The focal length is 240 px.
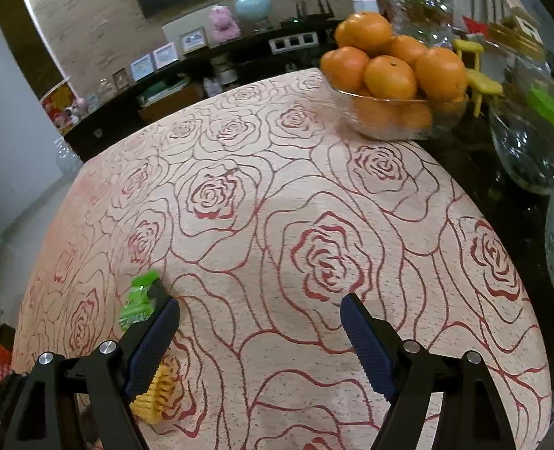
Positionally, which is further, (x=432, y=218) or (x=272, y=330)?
(x=432, y=218)

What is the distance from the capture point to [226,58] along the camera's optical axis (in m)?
1.087

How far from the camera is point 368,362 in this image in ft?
0.258

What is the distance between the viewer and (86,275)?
22.5 cm

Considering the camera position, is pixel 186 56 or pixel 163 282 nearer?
pixel 163 282

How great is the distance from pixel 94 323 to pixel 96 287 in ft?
0.150

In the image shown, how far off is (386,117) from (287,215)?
0.138 metres

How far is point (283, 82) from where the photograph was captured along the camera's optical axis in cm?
43.3

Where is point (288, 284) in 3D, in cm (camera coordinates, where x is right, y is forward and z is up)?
(0.8, 16.9, -4.2)

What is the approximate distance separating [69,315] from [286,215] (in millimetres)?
274

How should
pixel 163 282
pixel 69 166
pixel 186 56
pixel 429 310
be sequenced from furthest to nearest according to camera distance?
pixel 69 166 → pixel 186 56 → pixel 163 282 → pixel 429 310

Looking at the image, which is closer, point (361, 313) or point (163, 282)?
point (361, 313)

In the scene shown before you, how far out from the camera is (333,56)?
0.648 ft

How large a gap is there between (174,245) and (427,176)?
0.255m

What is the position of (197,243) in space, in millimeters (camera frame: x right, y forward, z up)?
(-72, 213, -17)

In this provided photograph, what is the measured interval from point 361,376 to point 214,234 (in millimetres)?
167

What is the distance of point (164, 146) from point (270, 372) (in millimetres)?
385

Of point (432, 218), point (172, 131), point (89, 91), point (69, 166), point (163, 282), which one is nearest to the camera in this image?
point (432, 218)

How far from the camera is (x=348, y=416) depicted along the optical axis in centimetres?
10.4

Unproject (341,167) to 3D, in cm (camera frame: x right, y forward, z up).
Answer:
(6.5, 23.4, 5.8)

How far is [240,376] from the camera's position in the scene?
0.437ft

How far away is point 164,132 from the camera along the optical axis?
1.374ft

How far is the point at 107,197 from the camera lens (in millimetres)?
323
